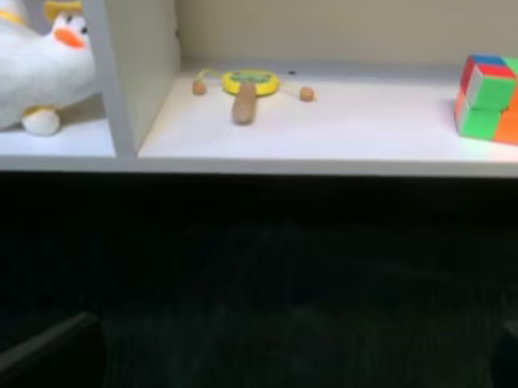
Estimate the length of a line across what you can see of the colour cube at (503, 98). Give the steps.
Real size ≈ 6.3 cm
Opposite edges: (497, 141), (510, 58)
Size in pixels = √((510 − 497)² + (141 − 58)²) = 84 px
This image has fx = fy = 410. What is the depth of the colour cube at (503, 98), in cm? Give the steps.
Depth = focal length × real size / size in pixels = 410 × 6.3 / 84 = 30.8 cm
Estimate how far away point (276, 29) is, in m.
0.401
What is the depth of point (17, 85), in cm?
24.3
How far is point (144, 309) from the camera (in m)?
0.269
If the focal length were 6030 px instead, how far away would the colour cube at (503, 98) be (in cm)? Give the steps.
Depth = focal length × real size / size in pixels = 6030 × 6.3 / 84 = 452.2 cm
